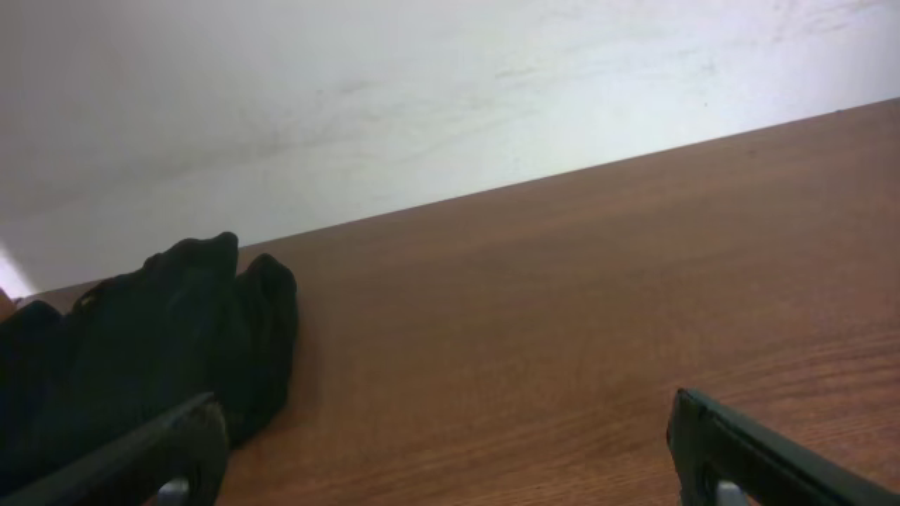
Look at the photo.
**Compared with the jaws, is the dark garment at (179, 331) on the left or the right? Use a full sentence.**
Relative to the gripper, the dark garment at (179, 331) is on the left.

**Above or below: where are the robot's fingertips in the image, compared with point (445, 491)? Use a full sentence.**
In the image, the robot's fingertips are above point (445, 491).

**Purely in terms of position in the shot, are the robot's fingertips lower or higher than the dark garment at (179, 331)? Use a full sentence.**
In the shot, the robot's fingertips appear lower than the dark garment at (179, 331).

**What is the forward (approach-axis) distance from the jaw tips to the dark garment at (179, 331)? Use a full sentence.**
Depth-wise, along the approach, the dark garment at (179, 331) lies in front of the fingers by 18.5 cm.

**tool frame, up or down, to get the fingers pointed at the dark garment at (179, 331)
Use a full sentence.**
To aim directly at the dark garment at (179, 331), the end effector must shift, in its own frame, down.

